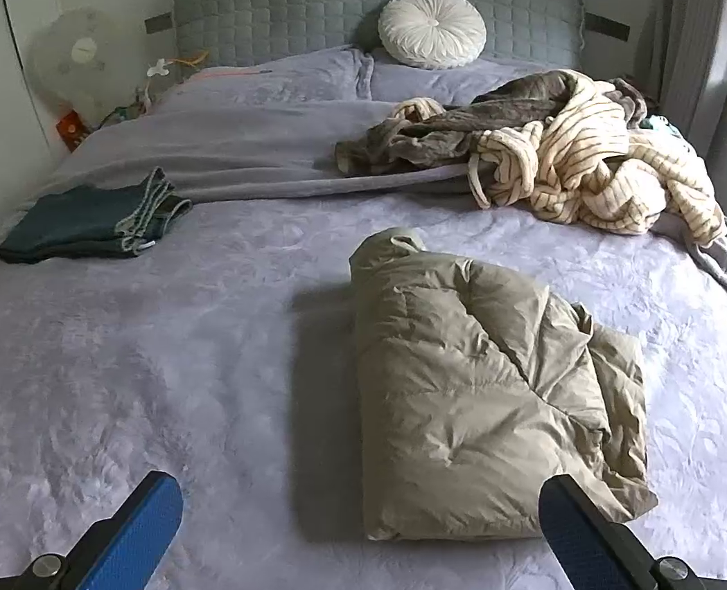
<question>In this photo, does the point at column 328, row 106 lie less than 50 centimeters from the point the shot was taken from?
[A] No [B] Yes</question>
<answer>A</answer>
<question>Less than 270 centimeters between the lens and the point at column 132, row 106?
[A] No [B] Yes</question>
<answer>B</answer>
<question>Depth estimate for the point at column 278, row 582, please.
[A] 32.4 centimeters [B] 121.7 centimeters [C] 62.8 centimeters [D] 236.0 centimeters</question>
<answer>A</answer>
<question>How far away does the point at column 258, row 260 sit from the point where this was shot?
[A] 45.0 centimeters [B] 137.2 centimeters [C] 94.7 centimeters [D] 65.3 centimeters</question>
<answer>D</answer>
<question>Guess how far the point at column 5, row 356 is from the lens.
[A] 83.1 centimeters [B] 135.6 centimeters [C] 221.5 centimeters [D] 50.9 centimeters</question>
<answer>D</answer>
<question>If you measured straight from the point at column 594, row 188 to the point at column 278, row 582 with a ruler, what would you get?
[A] 78.8 centimeters [B] 39.3 centimeters [C] 19.6 centimeters</question>
<answer>A</answer>
<question>Of the two, the point at column 594, row 188 and the point at column 585, row 34, which is closest to the camera?
[A] the point at column 594, row 188 [B] the point at column 585, row 34</question>
<answer>A</answer>
